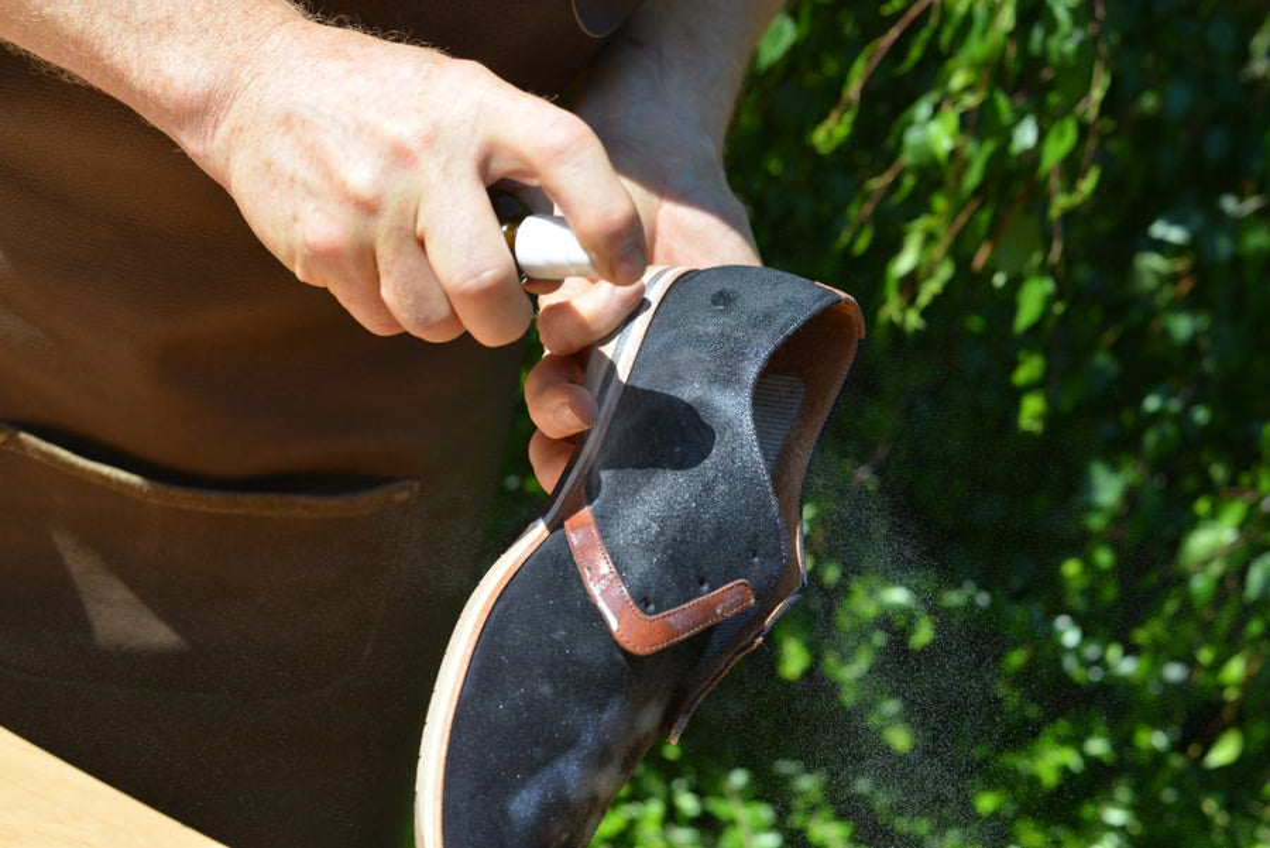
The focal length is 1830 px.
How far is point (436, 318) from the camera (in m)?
0.591
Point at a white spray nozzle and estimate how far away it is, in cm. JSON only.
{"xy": [551, 249], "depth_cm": 59.6}
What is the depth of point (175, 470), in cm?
80.0
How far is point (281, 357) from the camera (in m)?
0.781
